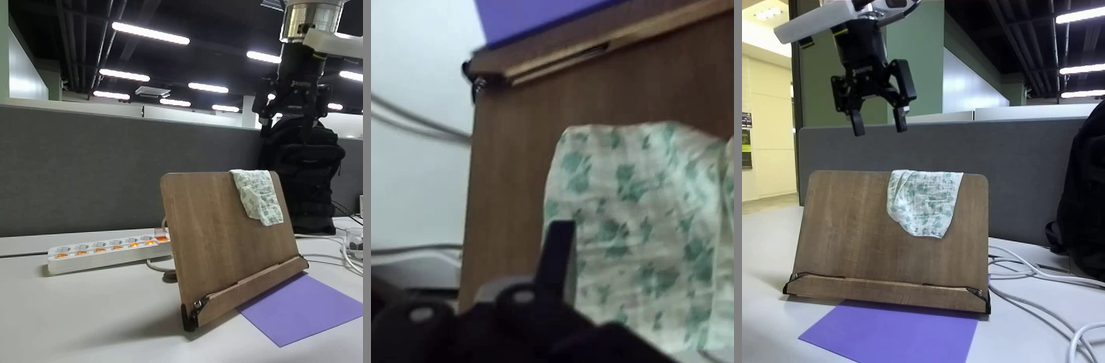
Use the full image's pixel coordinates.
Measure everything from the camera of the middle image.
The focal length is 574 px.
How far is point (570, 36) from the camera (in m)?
0.432
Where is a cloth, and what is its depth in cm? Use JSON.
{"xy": [663, 231], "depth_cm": 32.8}
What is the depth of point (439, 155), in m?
0.540
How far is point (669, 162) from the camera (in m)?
0.343
